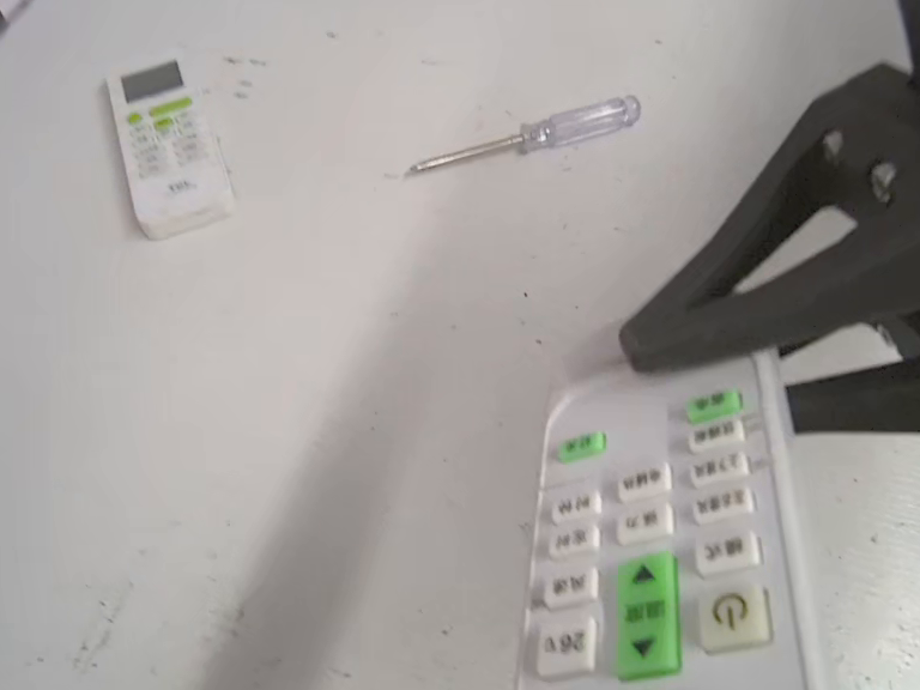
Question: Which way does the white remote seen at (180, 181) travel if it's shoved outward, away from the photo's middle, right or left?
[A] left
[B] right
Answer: A

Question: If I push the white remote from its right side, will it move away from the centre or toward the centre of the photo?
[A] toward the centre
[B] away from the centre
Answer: B

